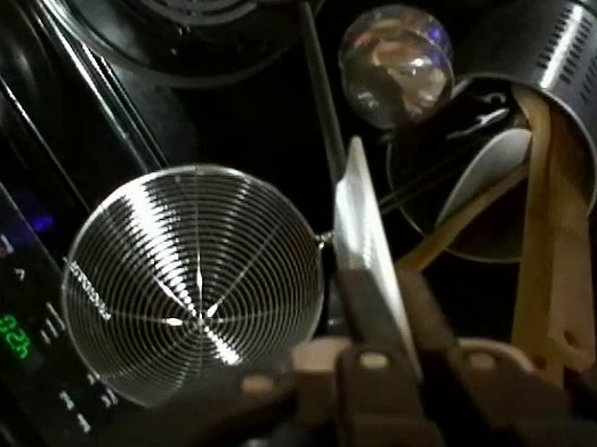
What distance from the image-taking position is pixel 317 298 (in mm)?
481

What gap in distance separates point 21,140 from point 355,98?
0.35m

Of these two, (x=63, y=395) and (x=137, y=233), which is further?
(x=63, y=395)

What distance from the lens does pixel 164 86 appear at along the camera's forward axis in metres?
0.76

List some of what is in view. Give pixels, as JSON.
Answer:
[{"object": "blade", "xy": [364, 214]}]

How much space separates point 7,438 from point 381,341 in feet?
1.79

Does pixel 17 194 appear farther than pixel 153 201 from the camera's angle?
Yes

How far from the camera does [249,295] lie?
18.54 inches

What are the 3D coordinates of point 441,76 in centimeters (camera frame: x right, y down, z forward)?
(7.2, -7.5, 44.0)

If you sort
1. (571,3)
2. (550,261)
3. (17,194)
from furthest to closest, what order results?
(17,194) > (571,3) > (550,261)

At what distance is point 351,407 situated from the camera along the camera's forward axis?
0.367 ft

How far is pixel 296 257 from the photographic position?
0.48 metres

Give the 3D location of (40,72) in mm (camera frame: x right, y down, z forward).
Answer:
(-233, -137, 741)

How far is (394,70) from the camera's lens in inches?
17.12

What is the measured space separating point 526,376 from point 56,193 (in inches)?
24.34

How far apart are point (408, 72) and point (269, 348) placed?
6.64 inches

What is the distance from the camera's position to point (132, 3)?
0.72 meters

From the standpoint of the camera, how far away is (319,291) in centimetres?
48.1
